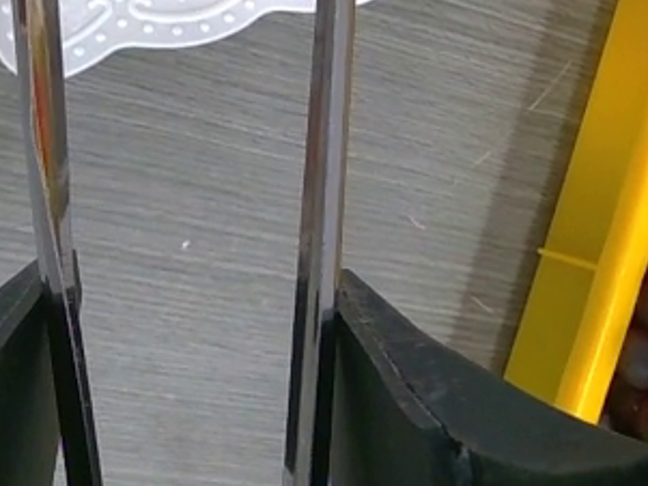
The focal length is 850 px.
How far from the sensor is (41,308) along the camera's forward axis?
0.390 ft

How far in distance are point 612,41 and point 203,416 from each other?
0.227 m

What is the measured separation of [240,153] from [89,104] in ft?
0.195

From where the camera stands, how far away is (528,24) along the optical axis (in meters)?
0.354

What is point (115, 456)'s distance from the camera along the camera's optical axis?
1.045ft

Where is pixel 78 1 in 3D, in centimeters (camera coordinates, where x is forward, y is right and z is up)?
(27.0, -8.2, 8.1)

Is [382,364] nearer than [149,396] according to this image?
Yes

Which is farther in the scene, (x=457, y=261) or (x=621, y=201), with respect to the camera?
(x=457, y=261)

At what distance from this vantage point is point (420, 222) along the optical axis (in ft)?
1.151

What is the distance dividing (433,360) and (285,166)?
0.751 ft

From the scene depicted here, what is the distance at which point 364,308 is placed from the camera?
120mm

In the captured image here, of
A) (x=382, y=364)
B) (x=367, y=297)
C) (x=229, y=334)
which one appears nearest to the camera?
(x=382, y=364)

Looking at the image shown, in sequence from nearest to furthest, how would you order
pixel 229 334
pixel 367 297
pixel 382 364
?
pixel 382 364 < pixel 367 297 < pixel 229 334

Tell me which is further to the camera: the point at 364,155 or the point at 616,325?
the point at 364,155

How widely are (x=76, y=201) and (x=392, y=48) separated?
0.447ft

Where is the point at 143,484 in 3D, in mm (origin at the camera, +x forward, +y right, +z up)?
(325, -70, -93)

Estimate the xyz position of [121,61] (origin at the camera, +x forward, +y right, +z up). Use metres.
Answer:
(0.293, -0.073, 0.065)

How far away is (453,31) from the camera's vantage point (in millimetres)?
341

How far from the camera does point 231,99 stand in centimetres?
31.1

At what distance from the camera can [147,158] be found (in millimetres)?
303

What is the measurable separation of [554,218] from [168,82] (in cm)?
17.3

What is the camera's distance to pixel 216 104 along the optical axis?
30.9cm

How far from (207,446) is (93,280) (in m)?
0.081
